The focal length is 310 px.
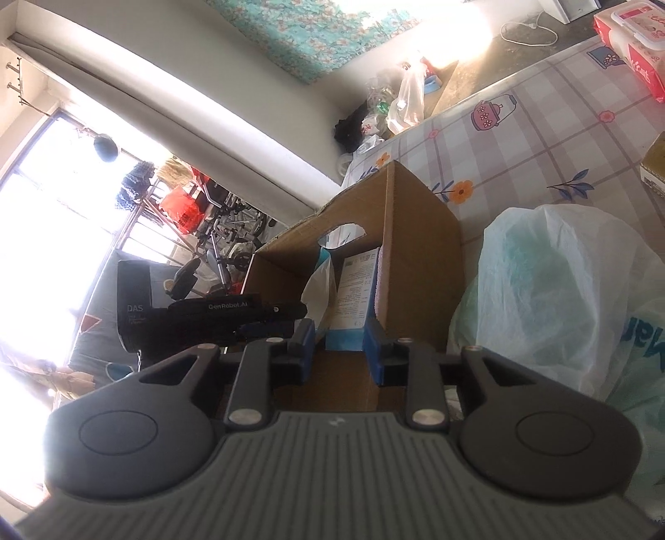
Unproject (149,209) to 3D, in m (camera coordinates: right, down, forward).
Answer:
(-1.533, -0.372, 2.206)

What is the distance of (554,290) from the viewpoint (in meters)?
0.14

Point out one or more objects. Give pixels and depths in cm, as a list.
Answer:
- checked tablecloth [540,136]: 30.7 cm
- pale plastic bag [553,298]: 13.6 cm

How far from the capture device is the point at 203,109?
1.33 meters

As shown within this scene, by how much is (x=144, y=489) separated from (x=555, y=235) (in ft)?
0.67

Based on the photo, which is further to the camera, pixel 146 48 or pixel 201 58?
pixel 201 58

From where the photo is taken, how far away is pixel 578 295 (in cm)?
12.5

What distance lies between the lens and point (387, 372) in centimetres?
9.6

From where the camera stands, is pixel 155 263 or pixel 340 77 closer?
pixel 340 77

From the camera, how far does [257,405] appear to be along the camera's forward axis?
0.06 m

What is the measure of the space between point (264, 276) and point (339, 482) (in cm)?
45.9

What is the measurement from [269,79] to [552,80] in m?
1.61

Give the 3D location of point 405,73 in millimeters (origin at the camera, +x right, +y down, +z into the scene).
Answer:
(373, -989, 1462)

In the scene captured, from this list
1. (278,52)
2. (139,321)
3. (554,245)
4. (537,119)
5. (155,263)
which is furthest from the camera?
(155,263)

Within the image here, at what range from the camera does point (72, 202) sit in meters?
1.88

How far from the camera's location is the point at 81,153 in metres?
1.88

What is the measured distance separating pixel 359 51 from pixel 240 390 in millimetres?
1813

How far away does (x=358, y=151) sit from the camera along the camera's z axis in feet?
5.52
